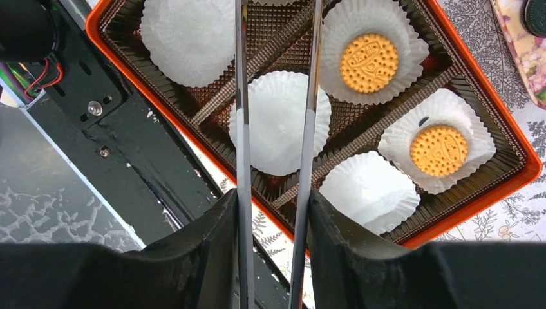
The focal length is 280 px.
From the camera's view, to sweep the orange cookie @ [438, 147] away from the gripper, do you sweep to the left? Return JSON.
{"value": "no"}
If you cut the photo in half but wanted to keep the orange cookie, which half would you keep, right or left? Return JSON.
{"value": "right"}
